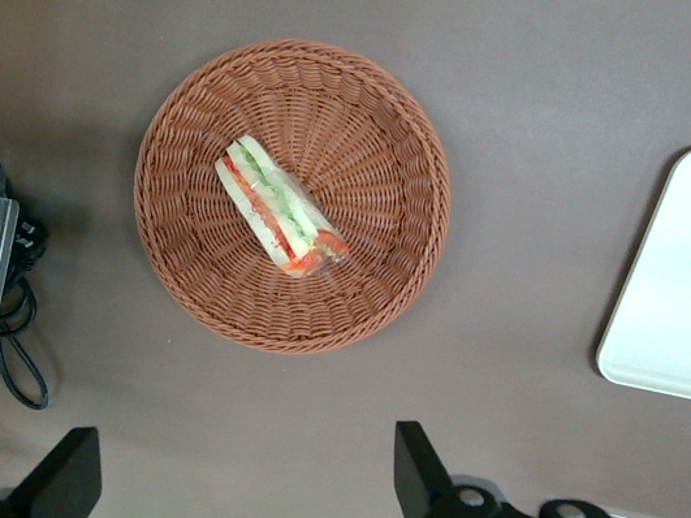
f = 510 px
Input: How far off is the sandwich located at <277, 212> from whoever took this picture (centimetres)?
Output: Roughly 41.9 cm from the viewpoint.
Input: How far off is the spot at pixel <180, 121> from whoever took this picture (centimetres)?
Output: Roughly 45.4 cm from the viewpoint.
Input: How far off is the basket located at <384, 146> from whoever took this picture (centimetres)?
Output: Roughly 49.4 cm from the viewpoint.
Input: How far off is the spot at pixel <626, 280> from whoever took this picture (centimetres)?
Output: Roughly 54.7 cm from the viewpoint.
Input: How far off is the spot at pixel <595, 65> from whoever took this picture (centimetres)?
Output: Roughly 48.7 cm from the viewpoint.
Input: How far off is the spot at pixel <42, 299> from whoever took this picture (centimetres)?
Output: Roughly 54.5 cm from the viewpoint.
